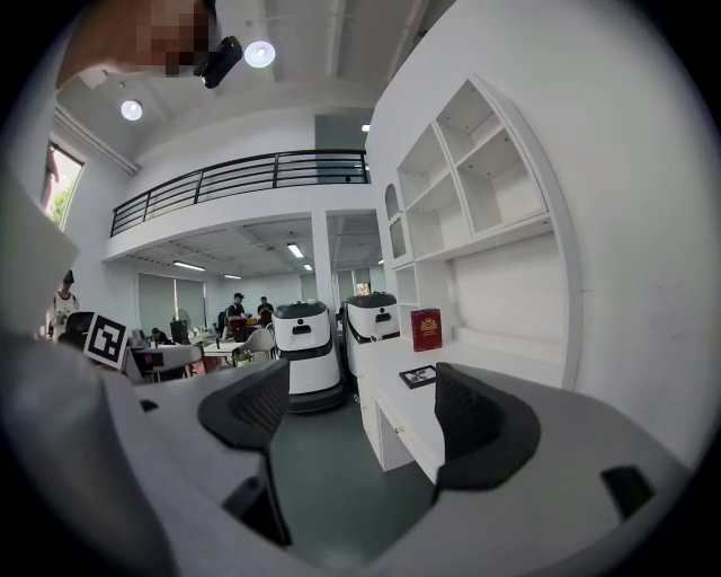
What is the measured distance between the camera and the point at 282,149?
2.586 metres

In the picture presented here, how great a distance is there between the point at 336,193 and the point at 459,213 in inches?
79.97

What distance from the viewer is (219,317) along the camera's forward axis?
4.504 metres

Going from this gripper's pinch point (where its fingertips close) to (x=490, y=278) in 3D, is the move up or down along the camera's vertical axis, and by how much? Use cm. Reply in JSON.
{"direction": "up", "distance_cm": 6.8}

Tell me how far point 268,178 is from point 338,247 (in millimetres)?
2197

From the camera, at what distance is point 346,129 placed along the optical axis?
9.808 ft

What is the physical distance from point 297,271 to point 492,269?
15.923 feet

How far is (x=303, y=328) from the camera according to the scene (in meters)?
1.423

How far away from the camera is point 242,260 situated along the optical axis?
4361 millimetres

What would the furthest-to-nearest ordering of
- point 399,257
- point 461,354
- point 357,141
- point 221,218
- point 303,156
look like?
1. point 357,141
2. point 303,156
3. point 221,218
4. point 399,257
5. point 461,354

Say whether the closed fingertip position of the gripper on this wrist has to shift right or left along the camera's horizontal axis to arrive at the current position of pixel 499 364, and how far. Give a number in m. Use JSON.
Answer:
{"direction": "right", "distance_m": 0.574}

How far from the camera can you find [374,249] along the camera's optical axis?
4414mm

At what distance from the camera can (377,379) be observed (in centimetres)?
63.7

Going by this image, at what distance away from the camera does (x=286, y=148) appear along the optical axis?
8.549 ft

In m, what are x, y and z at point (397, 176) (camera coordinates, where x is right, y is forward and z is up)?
(0.240, 0.991, 0.686)

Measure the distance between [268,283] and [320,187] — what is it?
11.881 feet

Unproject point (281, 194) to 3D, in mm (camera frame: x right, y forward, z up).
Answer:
(-1180, 2247, 1307)

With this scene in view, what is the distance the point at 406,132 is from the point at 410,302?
1560mm

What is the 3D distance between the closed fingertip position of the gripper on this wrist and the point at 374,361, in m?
0.797

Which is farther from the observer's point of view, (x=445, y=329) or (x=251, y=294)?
(x=251, y=294)

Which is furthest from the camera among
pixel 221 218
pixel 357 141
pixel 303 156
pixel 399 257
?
pixel 357 141

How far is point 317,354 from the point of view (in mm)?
1414

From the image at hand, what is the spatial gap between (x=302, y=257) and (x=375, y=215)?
237.8cm

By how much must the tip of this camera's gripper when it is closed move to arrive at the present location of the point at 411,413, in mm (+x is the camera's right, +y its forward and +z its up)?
(156, 301, -325)

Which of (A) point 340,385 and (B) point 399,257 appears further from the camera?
(A) point 340,385

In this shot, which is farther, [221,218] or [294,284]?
[294,284]

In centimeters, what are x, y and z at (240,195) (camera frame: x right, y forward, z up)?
(-184.6, 214.5, 133.4)
